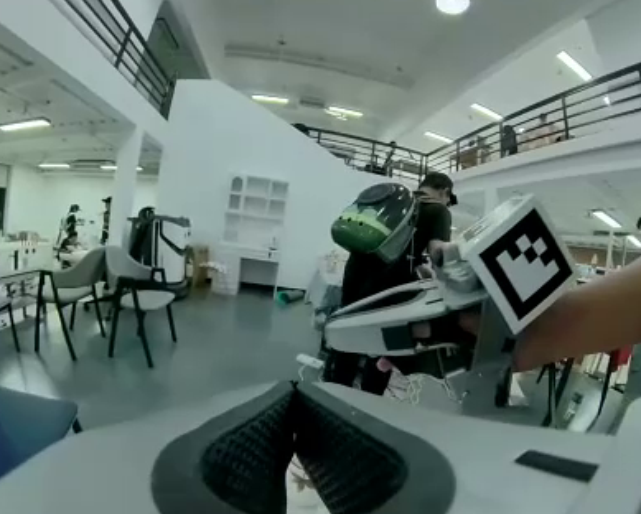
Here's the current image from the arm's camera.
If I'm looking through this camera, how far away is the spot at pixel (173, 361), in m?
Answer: 1.91 meters
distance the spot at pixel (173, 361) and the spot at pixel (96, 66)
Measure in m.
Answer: 3.84 meters
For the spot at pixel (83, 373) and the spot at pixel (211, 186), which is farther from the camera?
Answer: the spot at pixel (211, 186)
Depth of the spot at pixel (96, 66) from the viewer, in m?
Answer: 2.03 meters
